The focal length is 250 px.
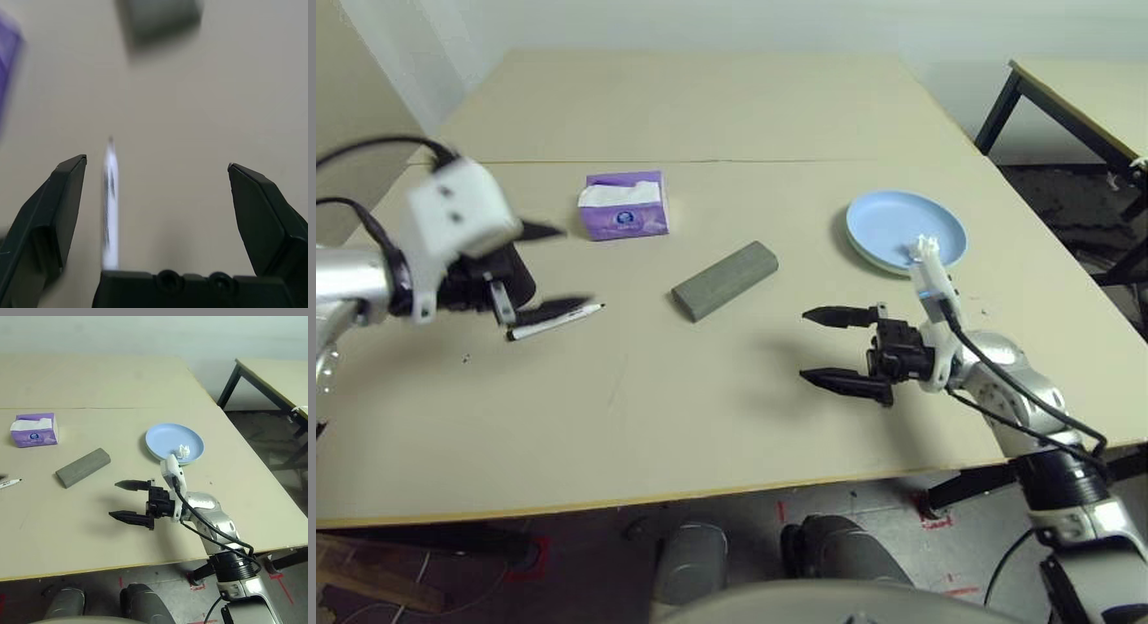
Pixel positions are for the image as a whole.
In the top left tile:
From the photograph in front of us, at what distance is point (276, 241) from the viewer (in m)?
0.087

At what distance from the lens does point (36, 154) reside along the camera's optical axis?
0.858ft

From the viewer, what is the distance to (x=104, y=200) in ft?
0.783

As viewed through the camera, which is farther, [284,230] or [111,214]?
[111,214]

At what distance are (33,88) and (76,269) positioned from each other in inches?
7.71

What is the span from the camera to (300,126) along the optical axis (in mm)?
210

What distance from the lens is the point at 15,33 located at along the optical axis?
0.879ft

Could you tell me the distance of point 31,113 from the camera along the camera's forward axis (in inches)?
10.51

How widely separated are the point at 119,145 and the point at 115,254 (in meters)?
0.100

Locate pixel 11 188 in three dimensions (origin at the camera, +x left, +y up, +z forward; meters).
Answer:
(0.156, -0.038, 0.264)

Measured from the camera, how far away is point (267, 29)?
0.220 metres

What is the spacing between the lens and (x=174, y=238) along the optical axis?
224 millimetres

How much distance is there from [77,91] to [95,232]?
0.471 ft

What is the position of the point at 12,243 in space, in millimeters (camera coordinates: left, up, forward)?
(40, -26, 68)

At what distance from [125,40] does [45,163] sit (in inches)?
5.90

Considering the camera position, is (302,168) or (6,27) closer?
(302,168)
